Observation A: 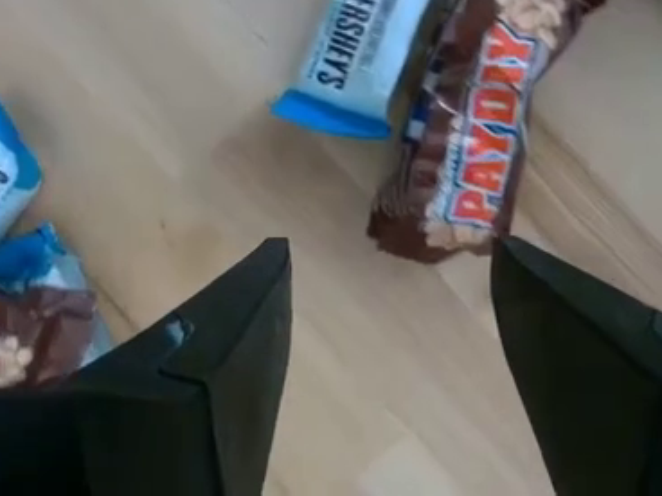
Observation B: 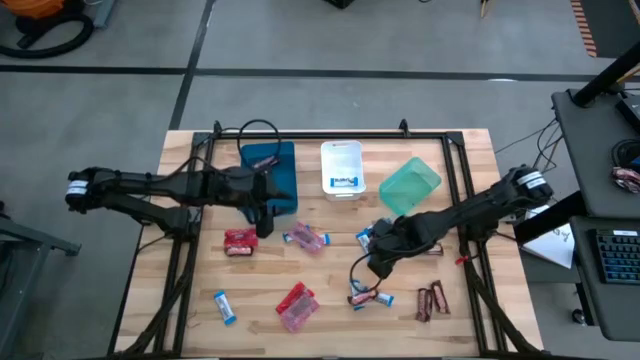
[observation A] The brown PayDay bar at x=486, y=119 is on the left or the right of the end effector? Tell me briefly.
right

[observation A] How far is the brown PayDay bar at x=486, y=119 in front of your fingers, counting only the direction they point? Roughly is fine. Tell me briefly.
5 centimeters more.

